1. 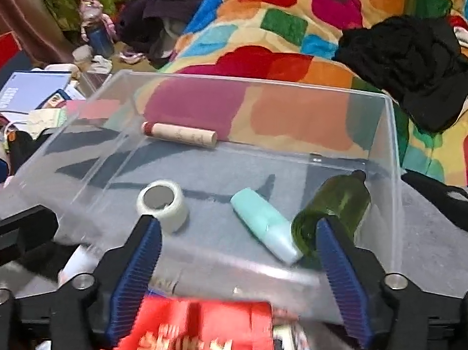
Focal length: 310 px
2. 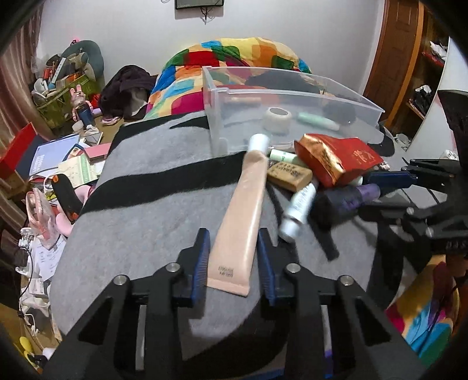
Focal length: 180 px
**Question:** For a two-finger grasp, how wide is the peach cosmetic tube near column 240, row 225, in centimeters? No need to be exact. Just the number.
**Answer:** 3

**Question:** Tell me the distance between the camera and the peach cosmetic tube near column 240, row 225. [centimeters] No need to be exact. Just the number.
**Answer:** 12

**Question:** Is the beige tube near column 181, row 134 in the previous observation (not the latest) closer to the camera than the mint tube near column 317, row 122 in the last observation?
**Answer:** Nope

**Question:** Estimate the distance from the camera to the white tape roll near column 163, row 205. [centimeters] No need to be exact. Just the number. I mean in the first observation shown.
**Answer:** 24

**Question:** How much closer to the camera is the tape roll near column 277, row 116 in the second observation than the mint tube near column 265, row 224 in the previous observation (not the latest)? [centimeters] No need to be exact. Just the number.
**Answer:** 4

